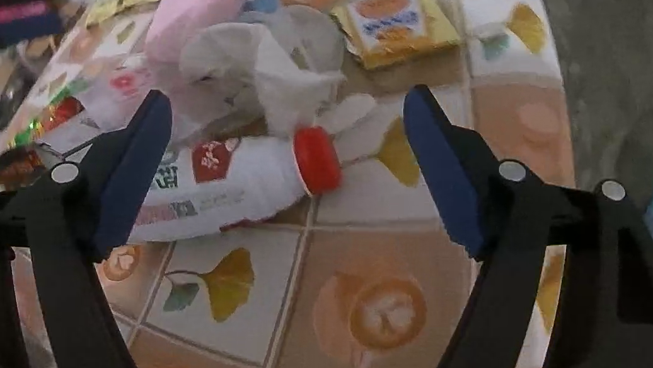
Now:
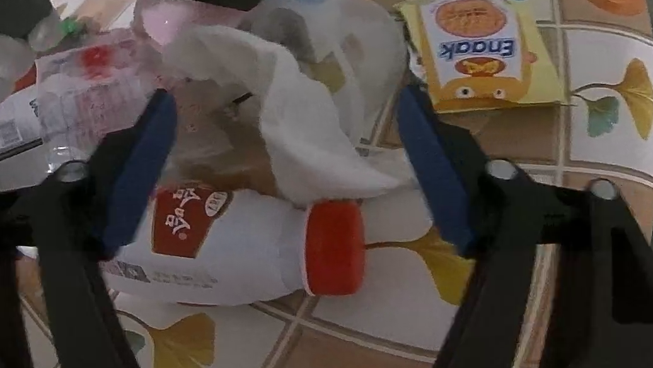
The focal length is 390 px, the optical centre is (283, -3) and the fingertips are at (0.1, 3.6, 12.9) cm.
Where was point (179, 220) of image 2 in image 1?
[211, 159]
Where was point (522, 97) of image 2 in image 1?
[427, 45]
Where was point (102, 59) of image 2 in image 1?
[128, 82]
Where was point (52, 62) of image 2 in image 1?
[88, 93]
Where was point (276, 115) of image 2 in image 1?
[264, 76]
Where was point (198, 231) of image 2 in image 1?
[225, 161]
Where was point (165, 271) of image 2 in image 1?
[207, 196]
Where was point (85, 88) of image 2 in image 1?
[123, 101]
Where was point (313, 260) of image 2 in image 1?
[304, 168]
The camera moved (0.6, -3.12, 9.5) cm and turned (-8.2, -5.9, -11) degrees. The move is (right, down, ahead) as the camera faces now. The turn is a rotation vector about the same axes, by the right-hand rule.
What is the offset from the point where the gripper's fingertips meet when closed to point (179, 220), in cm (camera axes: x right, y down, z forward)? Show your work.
Same point in image 1: (211, 159)
Lens distortion: too large to triangulate
Depth ≈ 12.9 cm
Right of the camera ≈ -4.0 cm
Down from the camera ≈ 8.7 cm
From the fingertips = (right, down, depth) - fingertips = (-4.0, 8.7, 12.9) - (0.1, 3.6, 12.9) = (-4.1, 5.1, 0.0) cm
Is that point where the fingertips would close? no
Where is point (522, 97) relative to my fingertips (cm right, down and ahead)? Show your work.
Same point in image 1: (427, 45)
Lens distortion: too large to triangulate
Depth ≈ 16.7 cm
Right of the camera ≈ 12.2 cm
Down from the camera ≈ 5.1 cm
From the fingertips = (right, down, depth) - fingertips = (12.2, 5.1, 16.7) - (0.1, 3.6, 12.9) = (12.1, 1.5, 3.8) cm
Is that point where the fingertips would close? no
